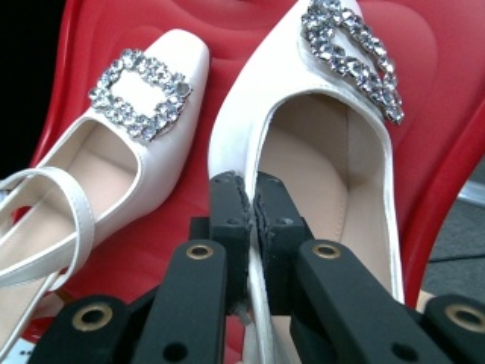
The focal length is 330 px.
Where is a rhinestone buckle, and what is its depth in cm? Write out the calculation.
Position in the image: (144, 126)
Edge pixels: (119, 124), (164, 64)
Span in pixels = √((164 - 119)² + (124 - 64)²) = 75 px
Actual span ≈ 4.1 cm
Distance = focal length · actual span / span in pixels = 330 · 4.1 / 75 = 18.0 cm
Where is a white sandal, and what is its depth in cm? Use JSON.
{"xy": [112, 163], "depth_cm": 21.6}
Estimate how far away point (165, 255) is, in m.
0.21
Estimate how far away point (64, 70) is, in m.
0.25
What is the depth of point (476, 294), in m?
1.01
